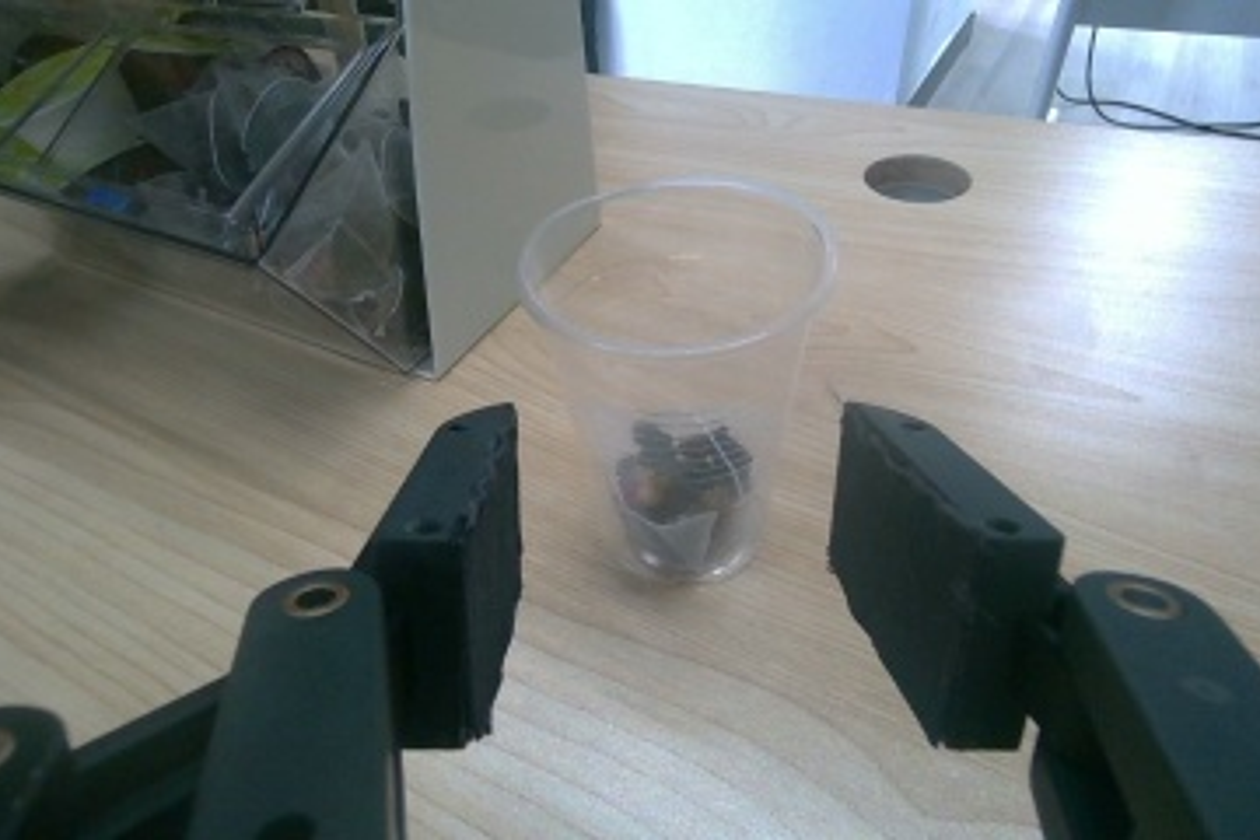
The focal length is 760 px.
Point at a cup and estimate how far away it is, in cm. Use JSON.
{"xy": [673, 271], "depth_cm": 20.6}
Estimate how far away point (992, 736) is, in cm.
7.8
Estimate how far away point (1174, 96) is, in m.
1.728
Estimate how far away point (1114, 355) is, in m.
0.265
